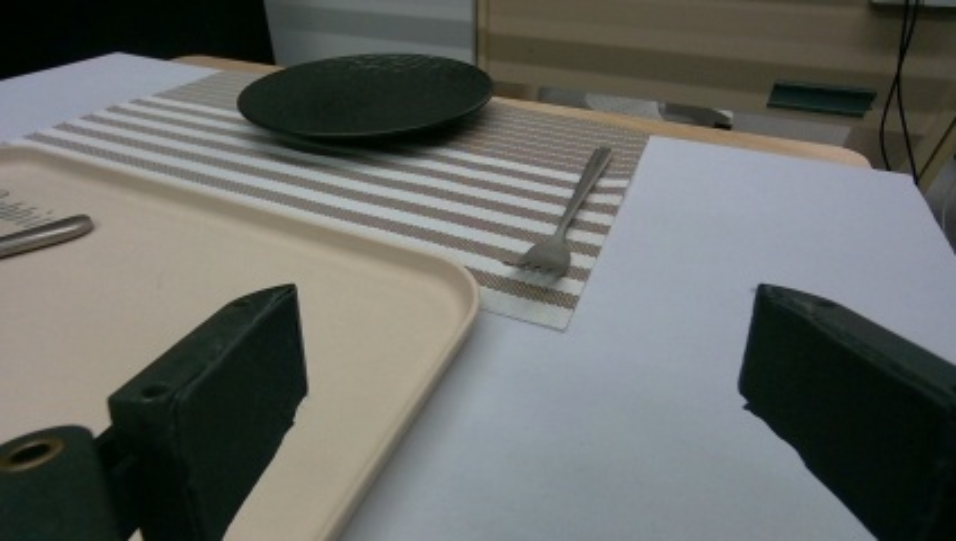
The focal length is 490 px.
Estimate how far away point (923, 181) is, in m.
1.16
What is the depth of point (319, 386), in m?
0.19
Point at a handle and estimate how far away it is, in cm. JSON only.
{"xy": [598, 161], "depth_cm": 33.9}
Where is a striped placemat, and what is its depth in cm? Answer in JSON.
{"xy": [458, 192], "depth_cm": 31.0}
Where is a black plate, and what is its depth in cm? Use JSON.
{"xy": [364, 95], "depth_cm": 42.9}
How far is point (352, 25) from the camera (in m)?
1.52
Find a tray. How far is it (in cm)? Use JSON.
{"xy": [107, 294], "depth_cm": 22.8}
